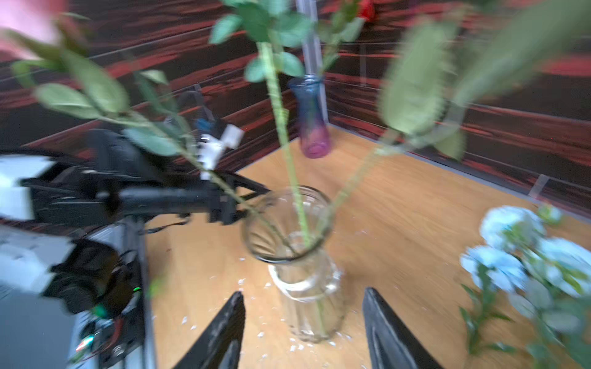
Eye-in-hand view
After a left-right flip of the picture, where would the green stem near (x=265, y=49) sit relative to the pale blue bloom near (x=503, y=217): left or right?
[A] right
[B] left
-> A
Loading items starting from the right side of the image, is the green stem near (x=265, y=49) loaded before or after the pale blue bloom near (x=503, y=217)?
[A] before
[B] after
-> B
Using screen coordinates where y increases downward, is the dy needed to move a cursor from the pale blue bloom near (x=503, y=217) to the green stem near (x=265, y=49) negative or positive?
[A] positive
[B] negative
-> B
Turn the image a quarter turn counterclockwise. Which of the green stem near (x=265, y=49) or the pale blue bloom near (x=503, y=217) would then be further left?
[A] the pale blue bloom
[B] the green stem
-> B
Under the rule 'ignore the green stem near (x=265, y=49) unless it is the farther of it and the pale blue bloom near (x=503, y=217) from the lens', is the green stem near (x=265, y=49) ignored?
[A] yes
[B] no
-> A
